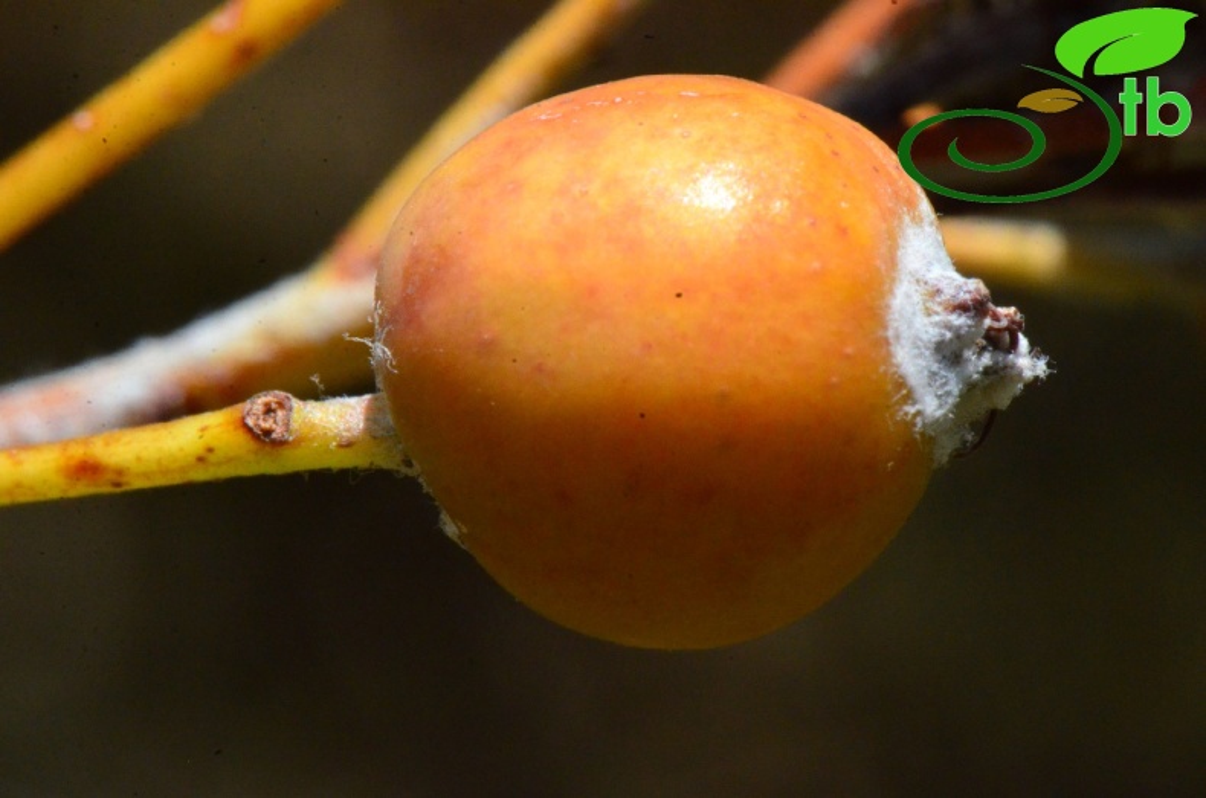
Question: how wide the ripe fruit seen at (680, 356) is in centimeters? Tell me briefly.
Answer: Around 1.2 centimeters, I'd say.

Question: Estimate how far the ripe fruit seen at (680, 356) lies from the calyx remnant at fruit tip seen at (953, 345) in the physical scene. (in centimeters) Tell me briefly.
Answer: Estimated: 0.6 centimeters.

Question: Let me know the depth of the ripe fruit seen at (680, 356). (in centimeters) Tell me briefly.
Answer: 3.5 centimeters, roughly.

